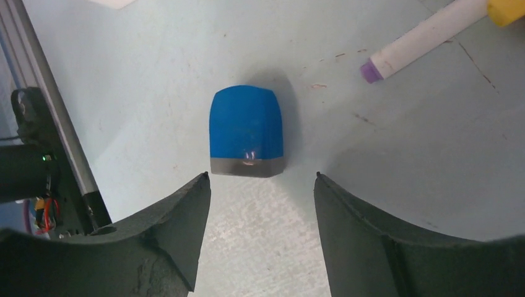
Input: Length of the straight line joining the blue eraser at x=246, y=127 and the desk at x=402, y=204?
[1] 3.5 in [2] 2.0 in
Output: [1]
Input: Do you know how wide the blue eraser is?
[1] 1.8 in [2] 1.0 in
Output: [1]
